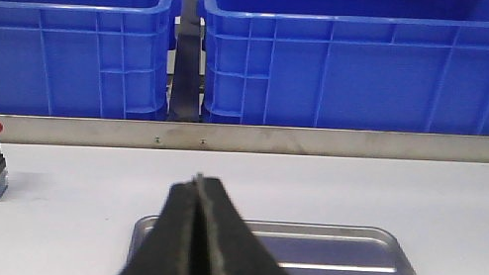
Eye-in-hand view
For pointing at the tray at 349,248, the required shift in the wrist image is down.
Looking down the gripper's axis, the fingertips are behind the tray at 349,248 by 26 centimeters.
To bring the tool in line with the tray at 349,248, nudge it right.
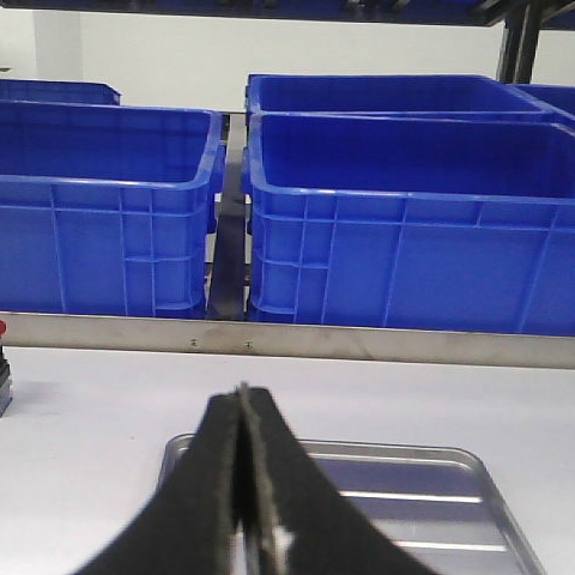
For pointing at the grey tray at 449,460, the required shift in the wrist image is down.
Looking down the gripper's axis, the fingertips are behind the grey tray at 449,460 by 27 centimeters.
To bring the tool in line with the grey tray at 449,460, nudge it right.
